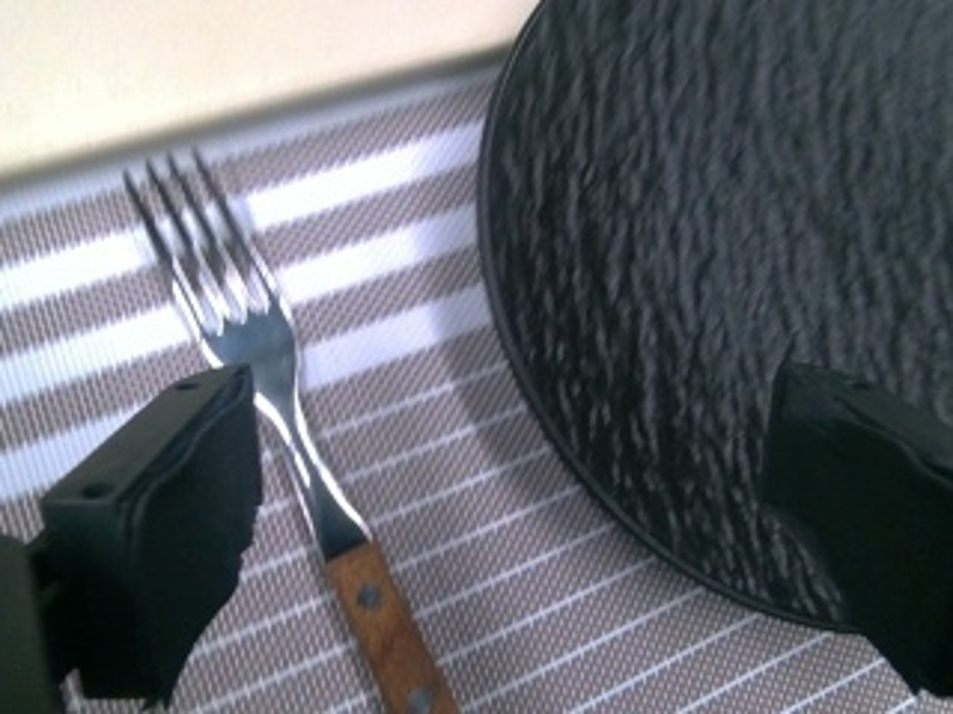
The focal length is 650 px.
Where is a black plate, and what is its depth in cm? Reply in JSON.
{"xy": [784, 177], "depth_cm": 18.8}
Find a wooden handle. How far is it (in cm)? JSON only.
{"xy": [361, 581], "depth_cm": 15.4}
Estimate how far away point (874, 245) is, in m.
0.188
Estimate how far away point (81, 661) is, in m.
0.067
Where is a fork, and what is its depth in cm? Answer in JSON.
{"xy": [218, 275], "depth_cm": 16.9}
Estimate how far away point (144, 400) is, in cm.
16.1
